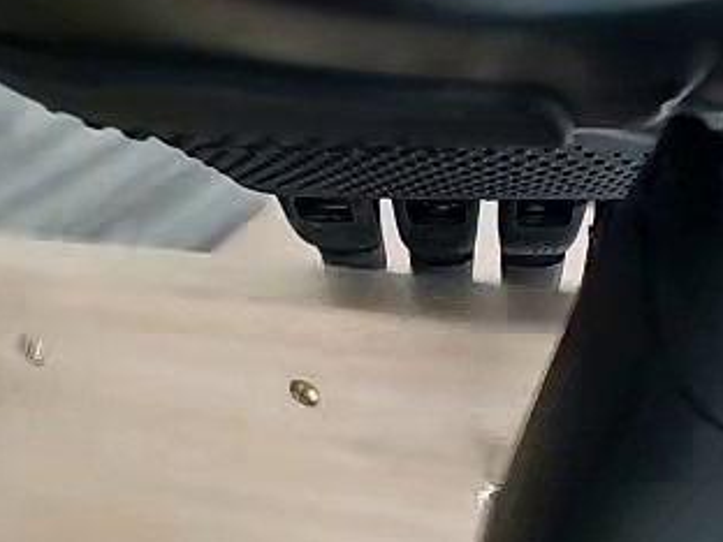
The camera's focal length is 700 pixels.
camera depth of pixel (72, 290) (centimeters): 18
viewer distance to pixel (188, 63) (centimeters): 7
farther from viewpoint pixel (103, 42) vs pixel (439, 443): pixel (439, 443)
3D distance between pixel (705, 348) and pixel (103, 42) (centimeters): 6
